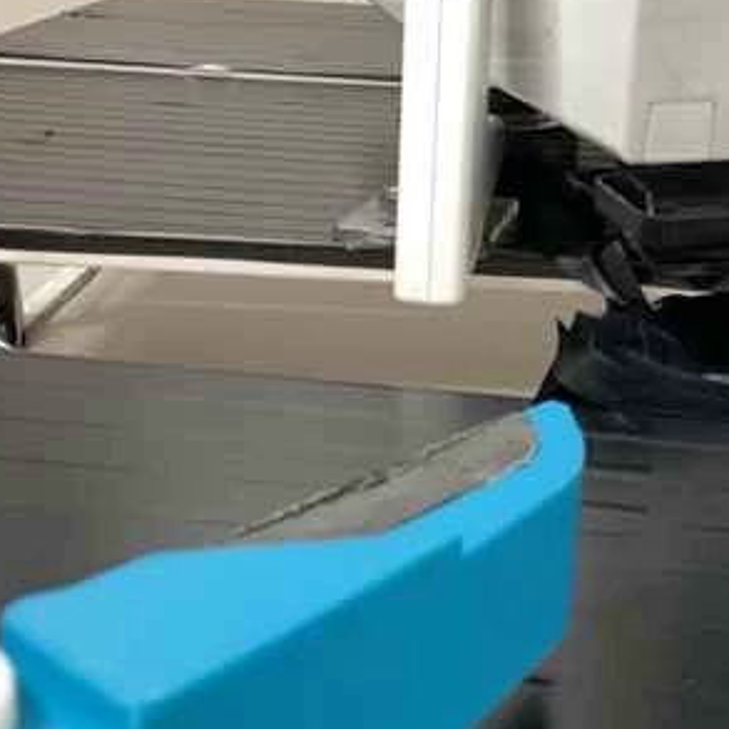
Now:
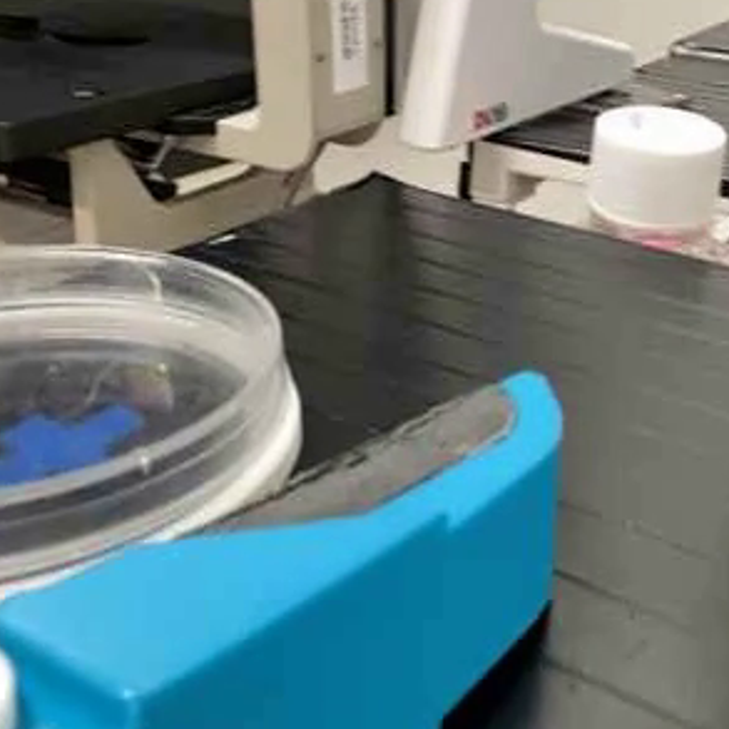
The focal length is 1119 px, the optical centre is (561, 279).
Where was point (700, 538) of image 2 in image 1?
out of view
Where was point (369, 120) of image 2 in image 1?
out of view
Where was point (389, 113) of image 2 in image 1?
out of view
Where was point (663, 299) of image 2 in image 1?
out of view
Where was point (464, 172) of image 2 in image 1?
out of view
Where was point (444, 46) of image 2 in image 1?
out of view
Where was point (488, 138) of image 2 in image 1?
out of view
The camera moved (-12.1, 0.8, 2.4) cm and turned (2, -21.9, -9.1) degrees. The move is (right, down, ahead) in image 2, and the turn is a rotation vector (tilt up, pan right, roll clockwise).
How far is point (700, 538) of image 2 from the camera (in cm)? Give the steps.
In image 1: out of view, so can't triangulate
Depth by eye ≈ 19.8 cm
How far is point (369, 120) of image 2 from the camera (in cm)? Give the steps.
In image 1: out of view, so can't triangulate
Depth by eye ≈ 41.6 cm
